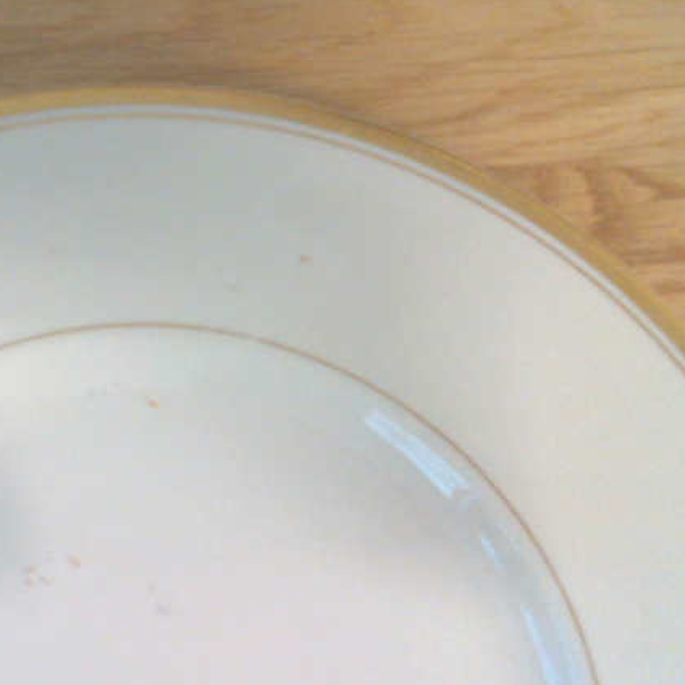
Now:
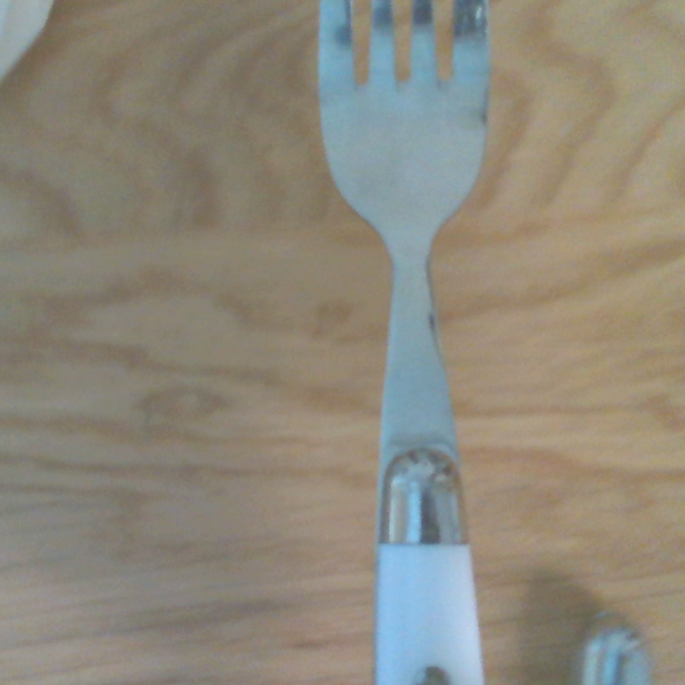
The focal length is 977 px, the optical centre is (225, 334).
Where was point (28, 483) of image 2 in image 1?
out of view
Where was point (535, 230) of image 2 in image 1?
out of view
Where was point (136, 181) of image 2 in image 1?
out of view
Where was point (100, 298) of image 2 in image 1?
out of view
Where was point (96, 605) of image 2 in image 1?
out of view
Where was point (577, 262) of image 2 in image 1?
out of view
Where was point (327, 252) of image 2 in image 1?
out of view
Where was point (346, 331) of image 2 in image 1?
out of view
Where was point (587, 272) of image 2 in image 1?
out of view
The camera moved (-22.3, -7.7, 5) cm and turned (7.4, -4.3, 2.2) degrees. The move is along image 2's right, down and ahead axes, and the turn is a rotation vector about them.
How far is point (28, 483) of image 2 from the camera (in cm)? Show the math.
Match in image 1: out of view, so can't triangulate
Depth by eye: about 19.1 cm
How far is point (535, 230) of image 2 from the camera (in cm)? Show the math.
Match in image 1: out of view, so can't triangulate
Depth by eye: about 18.8 cm
